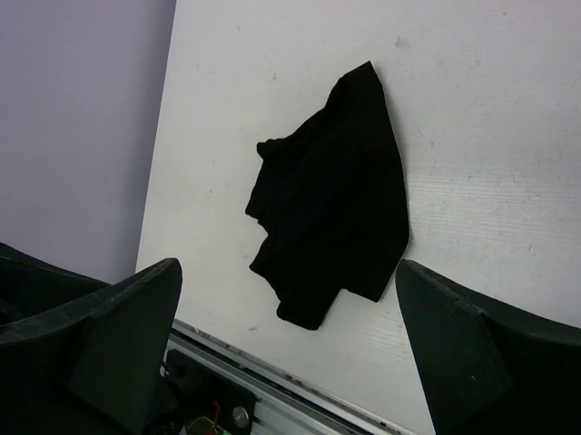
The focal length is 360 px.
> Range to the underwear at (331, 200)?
433 mm.
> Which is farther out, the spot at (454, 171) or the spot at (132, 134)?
The spot at (132, 134).
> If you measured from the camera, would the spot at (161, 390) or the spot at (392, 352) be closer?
The spot at (392, 352).
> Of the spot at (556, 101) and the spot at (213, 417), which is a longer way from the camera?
The spot at (213, 417).
